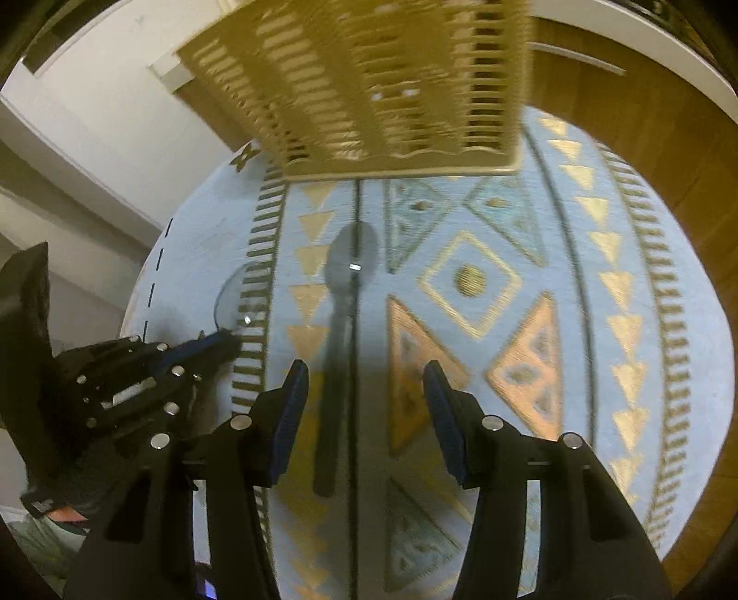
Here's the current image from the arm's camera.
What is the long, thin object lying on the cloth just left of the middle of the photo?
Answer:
It is a dark spoon with a rounded end.
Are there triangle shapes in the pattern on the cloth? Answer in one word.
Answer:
Yes
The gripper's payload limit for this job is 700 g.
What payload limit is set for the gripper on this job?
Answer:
The gripper's payload limit is 700 g.
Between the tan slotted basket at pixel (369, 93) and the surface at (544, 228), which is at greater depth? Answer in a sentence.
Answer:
Of the pair the tan slotted basket at pixel (369, 93) and the surface at (544, 228), the one farther out is the surface at (544, 228).
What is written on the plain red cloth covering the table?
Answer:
The cloth isn't plain red; it's light blue with patterns.
